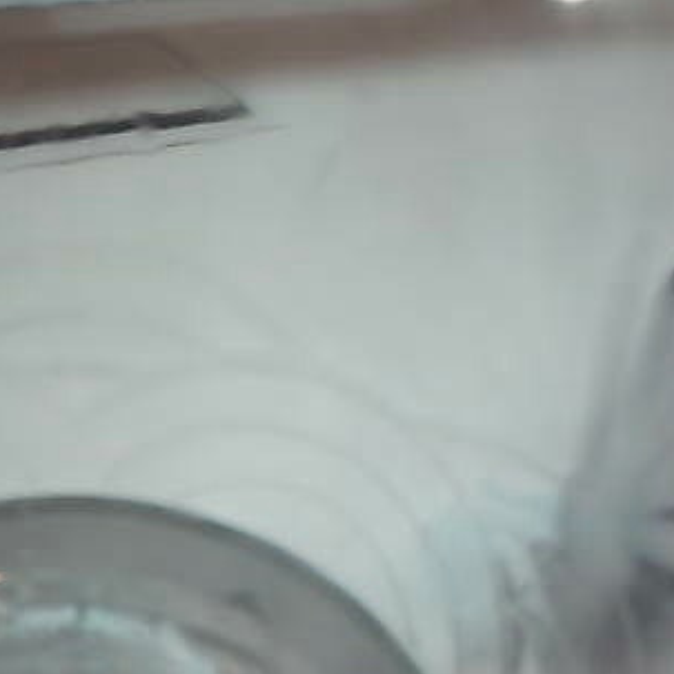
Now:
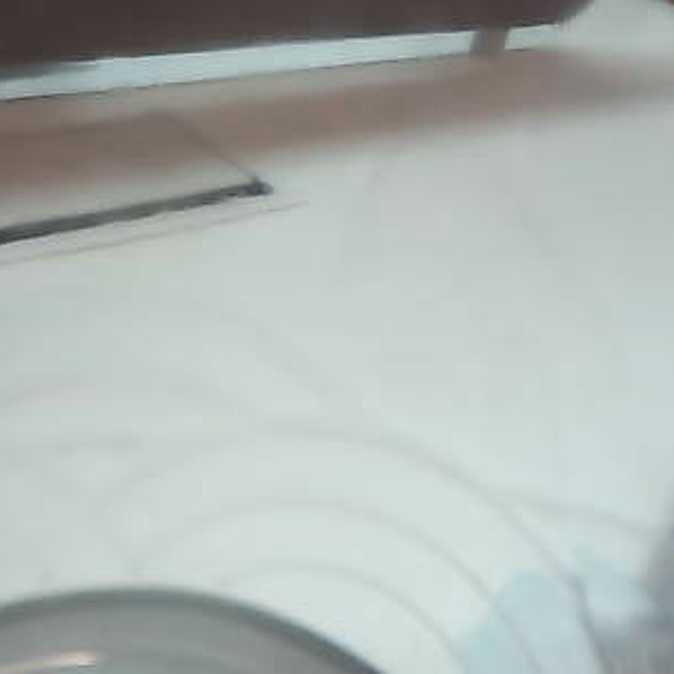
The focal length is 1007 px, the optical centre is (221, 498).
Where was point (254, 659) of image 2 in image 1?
[210, 564]
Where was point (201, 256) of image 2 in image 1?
[176, 178]
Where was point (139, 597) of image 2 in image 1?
[105, 504]
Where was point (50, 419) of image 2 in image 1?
[24, 333]
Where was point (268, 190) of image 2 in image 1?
[245, 112]
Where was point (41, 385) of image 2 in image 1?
[16, 300]
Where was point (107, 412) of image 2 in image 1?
[80, 329]
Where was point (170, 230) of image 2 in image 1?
[146, 150]
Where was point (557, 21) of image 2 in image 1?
out of view
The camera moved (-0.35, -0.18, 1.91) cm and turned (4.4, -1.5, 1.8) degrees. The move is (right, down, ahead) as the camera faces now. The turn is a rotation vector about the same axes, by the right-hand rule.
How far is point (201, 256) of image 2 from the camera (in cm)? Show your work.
Same point in image 1: (176, 178)
Lens distortion: small
With the camera's turn undone = (176, 178) rotated by (-4.4, 1.5, -1.8) degrees = (194, 263)
Parallax in x = 194 - 201 = -7 px, too small to triangulate
Estimated depth ≈ 43.2 cm
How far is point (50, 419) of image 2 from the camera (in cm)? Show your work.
Same point in image 1: (24, 333)
Lens distortion: small
With the camera's turn undone = (24, 333) rotated by (-4.4, 1.5, -1.8) degrees = (49, 418)
Parallax in x = 49 - 50 = -1 px, too small to triangulate
Estimated depth ≈ 32.6 cm
